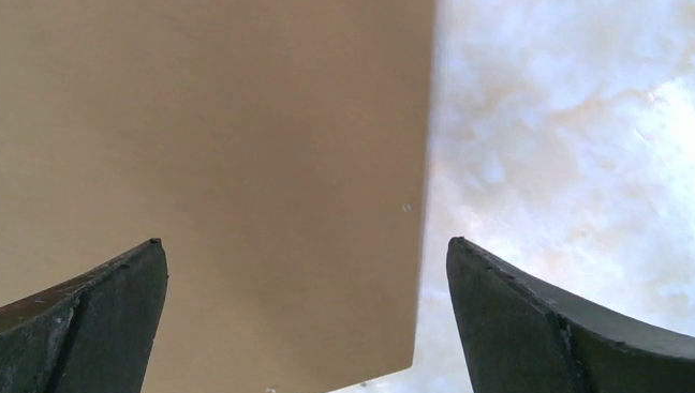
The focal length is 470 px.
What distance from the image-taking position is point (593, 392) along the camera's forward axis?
0.245ft

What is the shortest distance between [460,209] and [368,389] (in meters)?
0.15

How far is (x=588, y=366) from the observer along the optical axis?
0.08 meters

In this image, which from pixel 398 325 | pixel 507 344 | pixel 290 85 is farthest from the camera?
pixel 398 325

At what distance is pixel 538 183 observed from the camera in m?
0.27

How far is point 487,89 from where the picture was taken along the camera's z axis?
27.8 cm

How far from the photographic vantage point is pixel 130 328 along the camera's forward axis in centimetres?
11.3

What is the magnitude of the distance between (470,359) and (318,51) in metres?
0.18

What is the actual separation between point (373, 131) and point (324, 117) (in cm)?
3.4

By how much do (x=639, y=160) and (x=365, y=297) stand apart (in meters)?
0.17

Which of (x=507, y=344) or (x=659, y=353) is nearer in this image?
(x=659, y=353)

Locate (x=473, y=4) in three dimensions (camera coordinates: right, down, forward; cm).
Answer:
(7.4, -11.4, 27.4)

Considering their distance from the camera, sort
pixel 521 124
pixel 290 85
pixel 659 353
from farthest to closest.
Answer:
pixel 521 124
pixel 290 85
pixel 659 353

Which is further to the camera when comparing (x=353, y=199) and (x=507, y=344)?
(x=353, y=199)

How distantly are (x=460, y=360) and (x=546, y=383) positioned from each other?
23.6 centimetres

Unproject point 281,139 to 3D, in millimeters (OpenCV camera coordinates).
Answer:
(-36, -31, 250)

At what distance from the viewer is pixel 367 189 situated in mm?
283

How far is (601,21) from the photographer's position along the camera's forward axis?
0.817 ft

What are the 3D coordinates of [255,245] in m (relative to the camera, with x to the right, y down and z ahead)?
(-0.051, 0.027, 0.253)

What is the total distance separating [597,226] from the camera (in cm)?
26.4

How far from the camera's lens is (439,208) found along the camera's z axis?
30.1cm

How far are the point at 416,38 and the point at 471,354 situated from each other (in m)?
0.20

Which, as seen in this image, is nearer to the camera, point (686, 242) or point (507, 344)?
point (507, 344)
